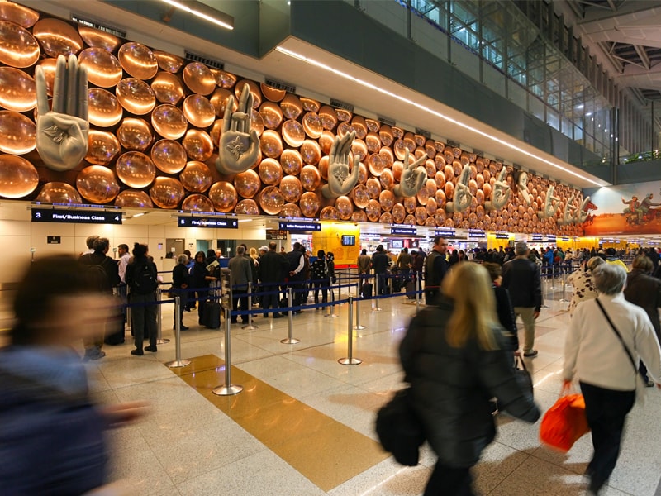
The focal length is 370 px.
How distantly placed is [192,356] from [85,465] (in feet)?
16.7

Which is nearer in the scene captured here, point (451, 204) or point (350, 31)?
point (350, 31)

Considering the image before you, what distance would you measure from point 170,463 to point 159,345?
3987 millimetres

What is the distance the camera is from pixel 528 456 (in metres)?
3.00

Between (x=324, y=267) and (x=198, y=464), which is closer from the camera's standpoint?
(x=198, y=464)

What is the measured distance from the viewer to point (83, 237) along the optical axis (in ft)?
41.4

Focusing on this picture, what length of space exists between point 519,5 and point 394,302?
1627cm

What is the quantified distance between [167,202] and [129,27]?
3713mm

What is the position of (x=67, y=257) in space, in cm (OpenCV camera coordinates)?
(-89, 3, 131)

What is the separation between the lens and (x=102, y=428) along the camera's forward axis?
3.84ft

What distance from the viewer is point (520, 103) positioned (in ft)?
55.6

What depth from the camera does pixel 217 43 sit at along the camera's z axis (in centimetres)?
846

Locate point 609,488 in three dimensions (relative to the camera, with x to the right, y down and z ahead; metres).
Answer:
(1.97, 1.70, 2.56)

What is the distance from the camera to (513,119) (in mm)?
15290

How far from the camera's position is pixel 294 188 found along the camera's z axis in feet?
34.8

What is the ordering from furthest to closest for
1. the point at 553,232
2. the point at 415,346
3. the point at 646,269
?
1. the point at 553,232
2. the point at 646,269
3. the point at 415,346

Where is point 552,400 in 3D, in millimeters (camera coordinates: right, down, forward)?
(2443, 1675, 4018)

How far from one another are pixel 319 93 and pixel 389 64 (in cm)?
225

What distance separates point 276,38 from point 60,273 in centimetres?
874

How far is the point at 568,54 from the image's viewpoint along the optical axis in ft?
72.4

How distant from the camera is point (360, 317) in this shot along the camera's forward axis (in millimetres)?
9033

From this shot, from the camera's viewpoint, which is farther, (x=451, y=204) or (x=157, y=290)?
(x=451, y=204)

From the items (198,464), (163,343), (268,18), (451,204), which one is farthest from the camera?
(451,204)
